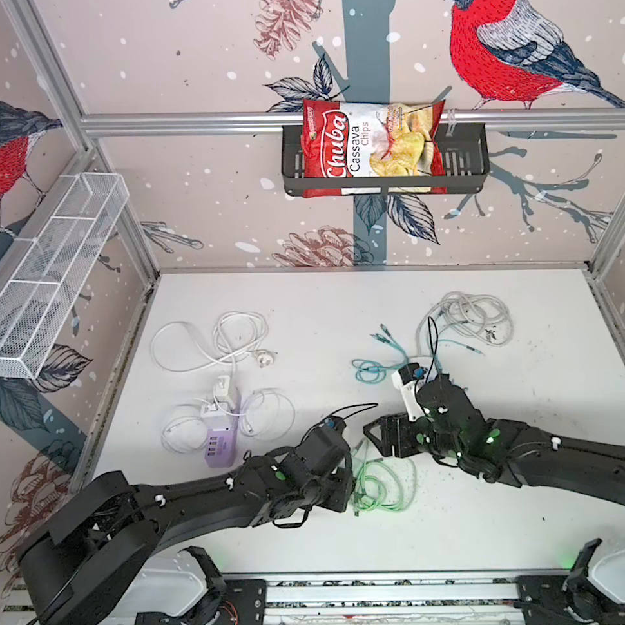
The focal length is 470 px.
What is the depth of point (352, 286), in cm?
125.8
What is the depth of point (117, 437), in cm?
94.8
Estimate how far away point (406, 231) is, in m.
1.23
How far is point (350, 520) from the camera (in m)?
0.84
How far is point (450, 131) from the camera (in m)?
0.95
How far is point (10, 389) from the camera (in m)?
0.79
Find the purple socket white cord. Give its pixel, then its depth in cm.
(240, 336), 110.3 cm
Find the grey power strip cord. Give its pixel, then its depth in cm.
(485, 318), 113.2 cm
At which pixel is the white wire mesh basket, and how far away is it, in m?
(18, 326), 0.727 m
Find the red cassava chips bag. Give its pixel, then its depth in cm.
(339, 138), 90.8 cm
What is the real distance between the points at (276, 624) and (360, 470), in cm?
27.4
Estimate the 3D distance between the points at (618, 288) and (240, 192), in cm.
99.2
